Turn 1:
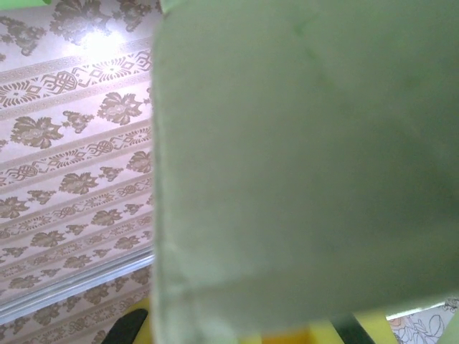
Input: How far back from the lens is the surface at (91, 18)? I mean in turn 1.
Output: I'd estimate 358 mm.
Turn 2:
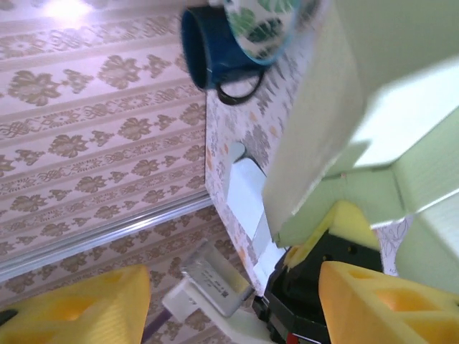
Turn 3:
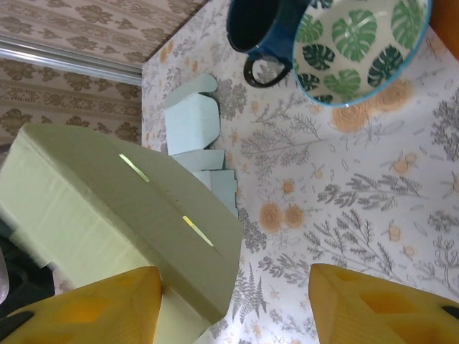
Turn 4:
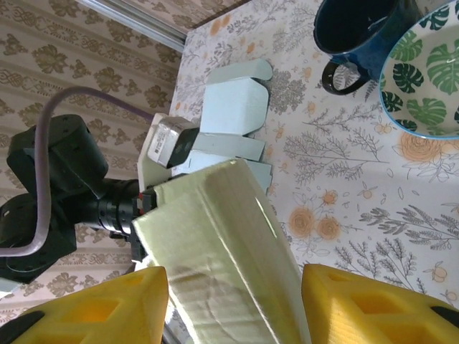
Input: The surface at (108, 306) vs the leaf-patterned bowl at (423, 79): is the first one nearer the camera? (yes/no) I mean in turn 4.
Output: yes
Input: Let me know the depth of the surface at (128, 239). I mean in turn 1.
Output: It's 771 mm away.
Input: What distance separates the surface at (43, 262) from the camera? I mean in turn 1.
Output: 696 mm.
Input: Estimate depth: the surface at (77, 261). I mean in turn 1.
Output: 749 mm or so.
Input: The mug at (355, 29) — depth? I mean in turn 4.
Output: 325 mm, roughly.
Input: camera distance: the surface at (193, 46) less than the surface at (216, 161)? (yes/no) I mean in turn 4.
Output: no
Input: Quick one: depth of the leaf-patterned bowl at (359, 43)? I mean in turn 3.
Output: About 277 mm from the camera.
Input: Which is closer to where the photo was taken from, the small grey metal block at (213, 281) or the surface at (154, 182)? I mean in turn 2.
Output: That would be the small grey metal block at (213, 281).
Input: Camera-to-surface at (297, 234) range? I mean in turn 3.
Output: About 348 mm from the camera.
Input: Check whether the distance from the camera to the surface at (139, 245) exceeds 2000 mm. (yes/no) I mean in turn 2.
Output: no
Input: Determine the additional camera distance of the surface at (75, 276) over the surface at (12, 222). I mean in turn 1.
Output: The surface at (75, 276) is 224 mm farther back.
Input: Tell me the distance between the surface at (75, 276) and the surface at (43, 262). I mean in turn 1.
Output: About 117 mm apart.
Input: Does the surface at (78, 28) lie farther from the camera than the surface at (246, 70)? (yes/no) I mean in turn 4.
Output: yes
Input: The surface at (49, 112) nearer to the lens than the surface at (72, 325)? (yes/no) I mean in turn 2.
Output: no
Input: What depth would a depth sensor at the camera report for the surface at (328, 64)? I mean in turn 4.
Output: I'd say 295 mm.
